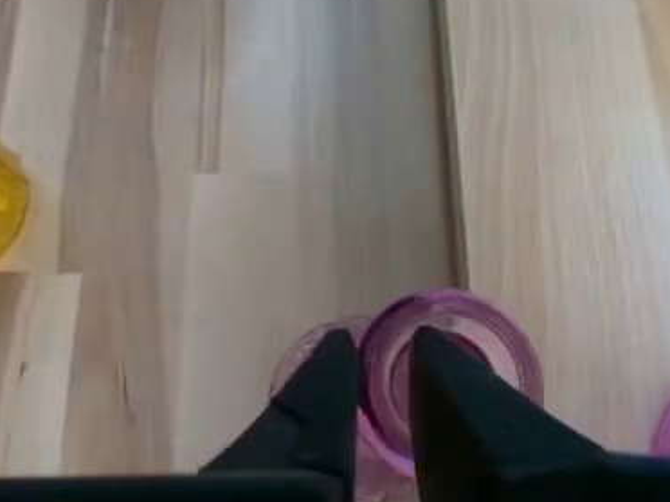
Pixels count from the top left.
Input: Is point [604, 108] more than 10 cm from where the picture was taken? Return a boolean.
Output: True
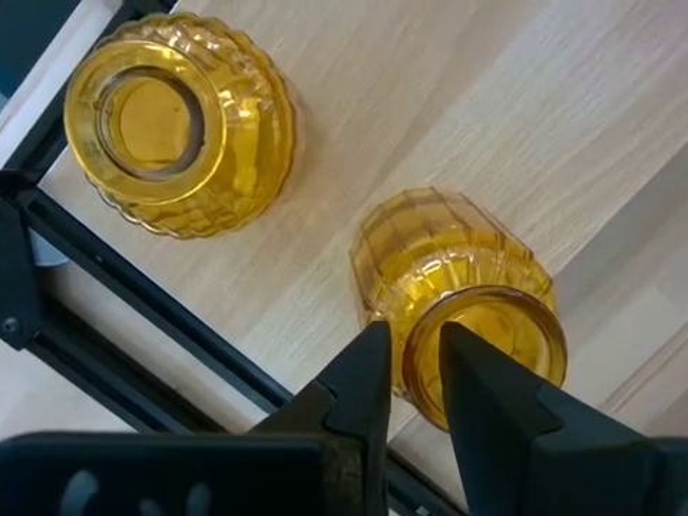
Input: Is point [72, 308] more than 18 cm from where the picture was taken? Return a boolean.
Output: True
